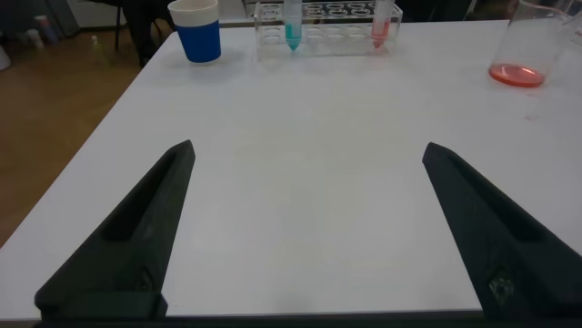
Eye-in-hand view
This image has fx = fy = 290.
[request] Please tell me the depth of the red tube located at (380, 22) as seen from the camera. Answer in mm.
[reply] ~478 millimetres.
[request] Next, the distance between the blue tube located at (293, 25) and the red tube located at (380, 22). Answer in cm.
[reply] ~14.3 centimetres.
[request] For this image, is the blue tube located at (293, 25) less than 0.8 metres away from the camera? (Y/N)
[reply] Y.
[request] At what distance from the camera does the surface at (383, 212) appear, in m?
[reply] ~0.270 metres.
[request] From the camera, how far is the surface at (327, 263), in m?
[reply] ~0.235 metres.
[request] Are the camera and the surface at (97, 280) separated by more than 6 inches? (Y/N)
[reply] N.
